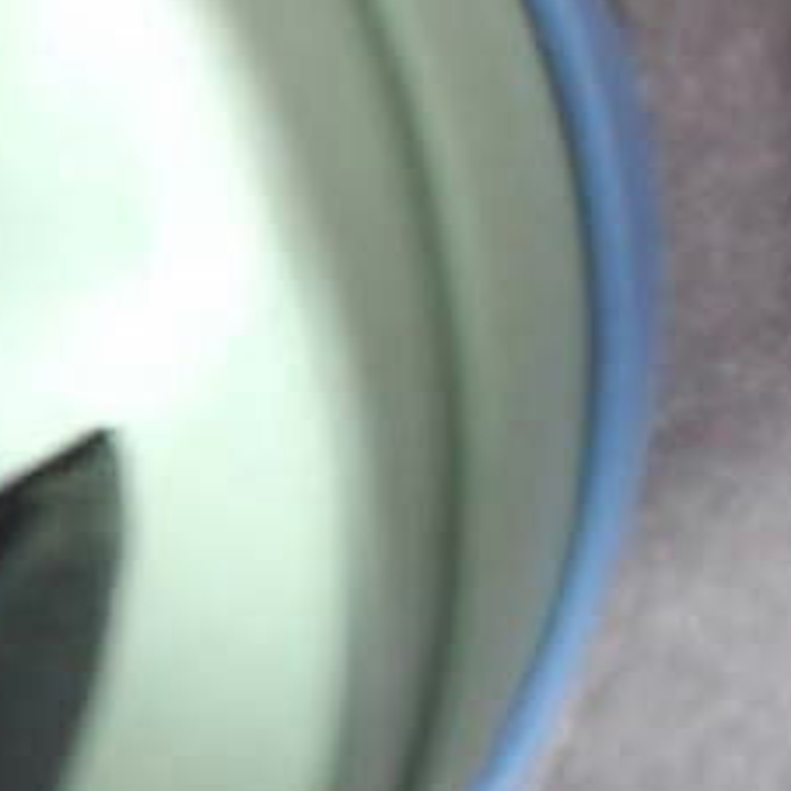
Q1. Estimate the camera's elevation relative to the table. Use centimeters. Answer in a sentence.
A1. The camera is 16.6 cm above the table.

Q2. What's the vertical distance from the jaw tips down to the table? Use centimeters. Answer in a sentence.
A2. The fingertips are 4.6 cm off the table.

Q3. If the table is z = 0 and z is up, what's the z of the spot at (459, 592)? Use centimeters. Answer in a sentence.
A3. Relative to the table, the height of the spot at (459, 592) is 7.1 cm.

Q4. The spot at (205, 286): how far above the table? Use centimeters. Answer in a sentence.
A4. Measured up from the table, the spot at (205, 286) is at 2.3 cm.

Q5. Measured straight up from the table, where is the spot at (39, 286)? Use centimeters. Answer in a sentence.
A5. Measured up from the table, the spot at (39, 286) is at 2.3 cm.

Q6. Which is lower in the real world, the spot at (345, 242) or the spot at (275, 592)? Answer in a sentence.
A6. The one that's lower is the spot at (275, 592).

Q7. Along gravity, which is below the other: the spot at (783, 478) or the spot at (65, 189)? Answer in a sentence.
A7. The one that's lower is the spot at (783, 478).

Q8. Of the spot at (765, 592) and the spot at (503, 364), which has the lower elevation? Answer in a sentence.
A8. The one that's lower is the spot at (765, 592).

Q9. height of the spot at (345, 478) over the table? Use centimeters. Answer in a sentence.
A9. The spot at (345, 478) is 8.4 cm above the table.

